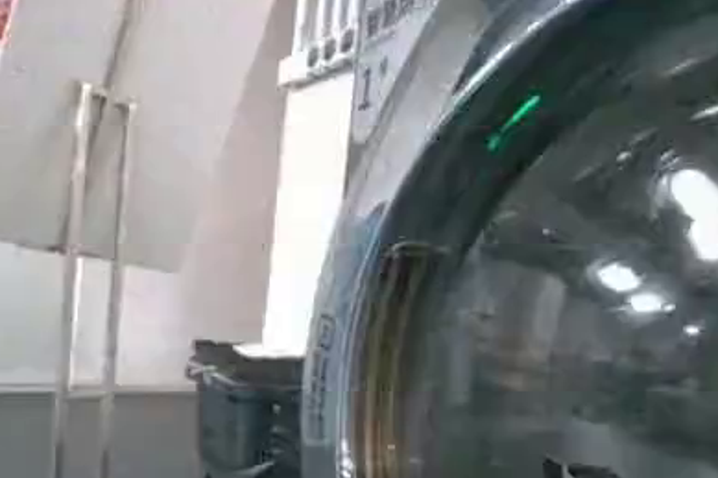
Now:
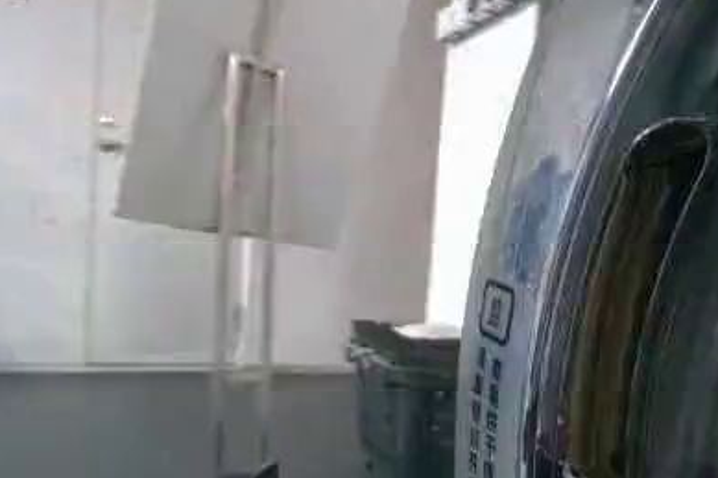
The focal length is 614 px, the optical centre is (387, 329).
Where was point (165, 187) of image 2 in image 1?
[9, 206]
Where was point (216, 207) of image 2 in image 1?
[63, 230]
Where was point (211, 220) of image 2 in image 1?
[56, 241]
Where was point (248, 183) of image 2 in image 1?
[95, 208]
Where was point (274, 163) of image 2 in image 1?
[122, 190]
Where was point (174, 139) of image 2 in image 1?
[21, 161]
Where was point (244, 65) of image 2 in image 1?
[97, 97]
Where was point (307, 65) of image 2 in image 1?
[157, 103]
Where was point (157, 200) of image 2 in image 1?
[0, 219]
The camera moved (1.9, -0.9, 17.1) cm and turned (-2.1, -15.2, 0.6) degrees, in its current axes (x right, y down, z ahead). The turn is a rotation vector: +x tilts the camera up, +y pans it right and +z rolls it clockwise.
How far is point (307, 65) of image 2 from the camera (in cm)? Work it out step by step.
Match in image 1: (157, 103)
Lens distortion: small
Corrected for the turn = (157, 103) rotated by (2.1, 15.2, -0.6) degrees = (326, 93)
Parallax in y = 93 - 65 = 28 px
Pixels from centre = 93 - 329 = -236 px
Depth = (focal length · move down - pixels from centre · move ahead) / parallax = (614 · (-0.9) - (-236) · 17.1) / 28 = (-552.6 - (-4035.6)) / 28 = 3483 / 28 = 124.4 cm
